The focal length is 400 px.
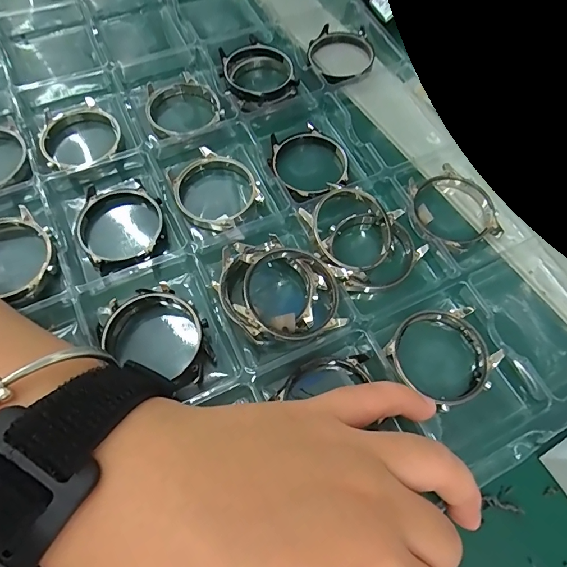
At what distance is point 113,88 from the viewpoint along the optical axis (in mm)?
268

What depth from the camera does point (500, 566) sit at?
167 mm

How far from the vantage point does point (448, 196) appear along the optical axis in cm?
23.9

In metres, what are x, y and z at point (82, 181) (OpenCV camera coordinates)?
(-0.117, -0.060, 0.234)

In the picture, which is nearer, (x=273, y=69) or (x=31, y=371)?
(x=31, y=371)

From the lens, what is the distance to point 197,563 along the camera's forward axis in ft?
0.323

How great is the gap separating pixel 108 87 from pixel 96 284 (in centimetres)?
14.5

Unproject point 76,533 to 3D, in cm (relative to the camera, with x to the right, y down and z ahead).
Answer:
(-5.2, 6.3, 10.1)

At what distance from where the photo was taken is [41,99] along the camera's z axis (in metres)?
0.253

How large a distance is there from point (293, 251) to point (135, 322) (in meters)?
0.088

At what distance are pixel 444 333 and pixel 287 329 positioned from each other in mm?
85

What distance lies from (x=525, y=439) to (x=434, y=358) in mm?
53

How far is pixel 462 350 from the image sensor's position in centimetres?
20.3

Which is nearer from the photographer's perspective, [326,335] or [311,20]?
[326,335]

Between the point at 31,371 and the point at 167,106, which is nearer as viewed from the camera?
the point at 31,371

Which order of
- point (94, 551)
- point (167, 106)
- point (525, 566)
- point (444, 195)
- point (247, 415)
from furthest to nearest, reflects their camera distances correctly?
1. point (167, 106)
2. point (444, 195)
3. point (525, 566)
4. point (247, 415)
5. point (94, 551)

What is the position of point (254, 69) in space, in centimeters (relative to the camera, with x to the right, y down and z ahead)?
(-2.0, -14.8, 27.6)

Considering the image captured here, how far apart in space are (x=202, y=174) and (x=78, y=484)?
0.184 meters

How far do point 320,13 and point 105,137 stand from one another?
0.576 ft

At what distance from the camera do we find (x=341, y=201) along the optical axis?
0.777 feet

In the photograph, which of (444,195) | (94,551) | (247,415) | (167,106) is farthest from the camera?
(167,106)

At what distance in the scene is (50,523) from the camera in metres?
0.099

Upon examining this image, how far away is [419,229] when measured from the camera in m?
0.218
